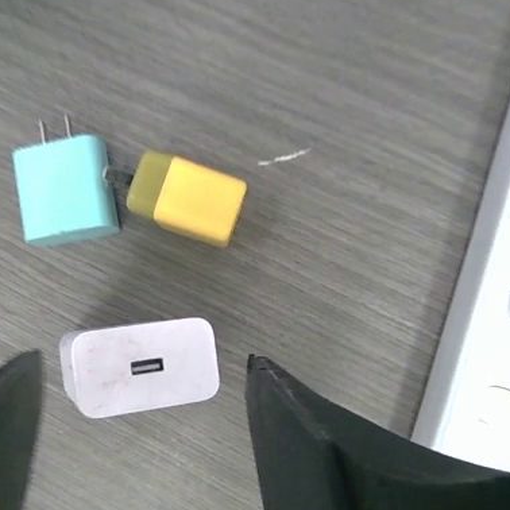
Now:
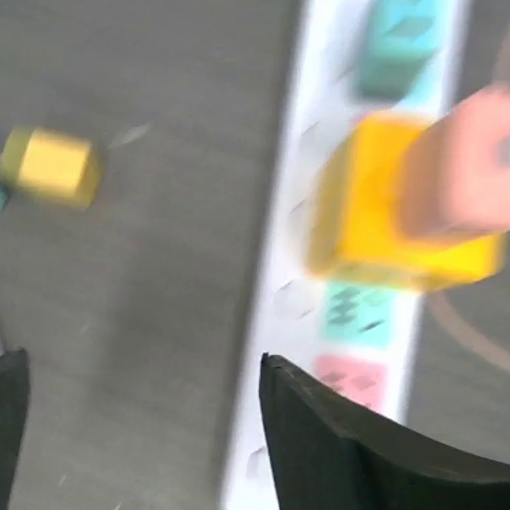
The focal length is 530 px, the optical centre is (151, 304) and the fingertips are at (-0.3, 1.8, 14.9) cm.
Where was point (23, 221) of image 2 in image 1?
[141, 252]
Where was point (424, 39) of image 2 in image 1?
out of view
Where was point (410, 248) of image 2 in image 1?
out of view
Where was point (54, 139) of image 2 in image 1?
[200, 173]
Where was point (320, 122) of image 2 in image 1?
out of view
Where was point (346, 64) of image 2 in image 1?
out of view
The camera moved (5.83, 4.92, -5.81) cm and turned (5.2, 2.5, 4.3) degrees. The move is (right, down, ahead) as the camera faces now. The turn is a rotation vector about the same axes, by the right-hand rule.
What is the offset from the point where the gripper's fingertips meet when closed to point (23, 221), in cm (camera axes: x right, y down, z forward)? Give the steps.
Match in image 1: (141, 252)
Lens distortion: small
Without the rotation = (141, 252) rotated by (-5.2, -2.5, -4.3) degrees = (116, 302)
Parallax in x = 116 - 23 = 93 px
Pixels from centre = 116 - 151 = -35 px
Depth = (focal length · move right - pixels from centre · move ahead) / parallax = (530 · 5.83 - (-35) · (-5.81)) / 93 = (3089.9 - 203.35) / 93 = 2886.55 / 93 = 31.0 cm
Right of the camera = (x - centre x) · depth / focal length = (23 - 151) · 31.0 / 530 = -7.5 cm
Down from the camera = (y - centre y) · depth / focal length = (221 - 304) · 31.0 / 530 = -4.9 cm
From the fingertips = (right, down, depth) - fingertips = (-7.5, -4.9, 31.0) - (-0.3, 1.8, 14.9) = (-7.2, -6.7, 16.1) cm
Between the fingers? no
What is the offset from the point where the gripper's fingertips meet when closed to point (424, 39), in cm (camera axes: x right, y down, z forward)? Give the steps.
Match in image 1: out of view, so can't triangulate
Depth by eye ≈ 22.1 cm
Right of the camera ≈ 11.5 cm
Down from the camera ≈ -11.2 cm
From the fingertips = (right, down, depth) - fingertips = (11.5, -11.2, 22.1) - (-0.3, 1.8, 14.9) = (11.8, -13.0, 7.2) cm
Between the fingers? no
